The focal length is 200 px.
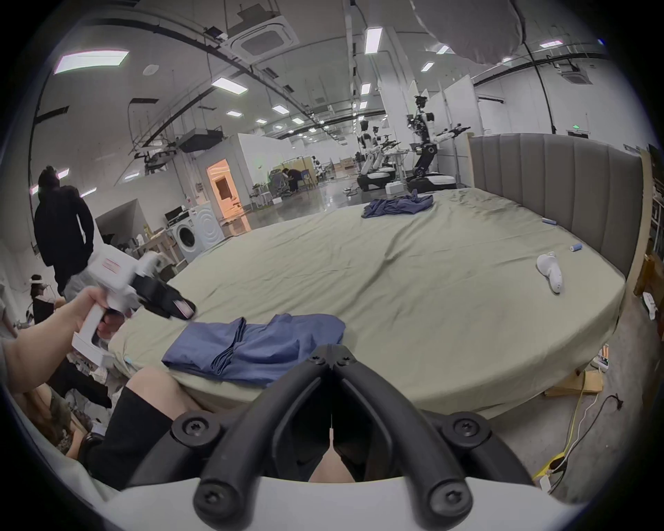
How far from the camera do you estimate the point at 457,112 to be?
204.4 centimetres

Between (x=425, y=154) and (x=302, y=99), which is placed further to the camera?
(x=302, y=99)

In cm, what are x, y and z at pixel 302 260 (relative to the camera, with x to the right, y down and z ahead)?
(-10.1, -2.0, 66.8)

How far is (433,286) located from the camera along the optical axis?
38.9cm

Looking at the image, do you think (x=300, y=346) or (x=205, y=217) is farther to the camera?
(x=205, y=217)

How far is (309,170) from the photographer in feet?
22.722

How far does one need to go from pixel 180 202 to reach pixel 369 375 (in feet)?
29.266

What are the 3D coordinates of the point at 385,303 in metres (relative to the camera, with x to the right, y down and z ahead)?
(0.109, 0.076, 0.387)

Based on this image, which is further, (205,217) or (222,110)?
(222,110)

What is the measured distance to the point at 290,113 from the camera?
630.9 centimetres

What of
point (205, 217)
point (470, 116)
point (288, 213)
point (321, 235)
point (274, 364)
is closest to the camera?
point (274, 364)

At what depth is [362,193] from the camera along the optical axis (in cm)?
408.2

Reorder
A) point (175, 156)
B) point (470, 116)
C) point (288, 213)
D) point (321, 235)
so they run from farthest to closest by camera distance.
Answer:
point (175, 156)
point (288, 213)
point (470, 116)
point (321, 235)

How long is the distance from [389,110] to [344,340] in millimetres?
6804

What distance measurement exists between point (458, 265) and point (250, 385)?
20.46 inches

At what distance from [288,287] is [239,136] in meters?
7.942

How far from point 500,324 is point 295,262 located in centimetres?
59.9

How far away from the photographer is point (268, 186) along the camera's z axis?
6.656 metres

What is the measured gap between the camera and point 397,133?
4999mm

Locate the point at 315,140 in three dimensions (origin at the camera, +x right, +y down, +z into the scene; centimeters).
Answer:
(-65.7, -503.6, 690.5)

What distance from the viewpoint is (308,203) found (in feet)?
15.071

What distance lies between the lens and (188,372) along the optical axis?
31.4cm

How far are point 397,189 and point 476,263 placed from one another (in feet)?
10.978
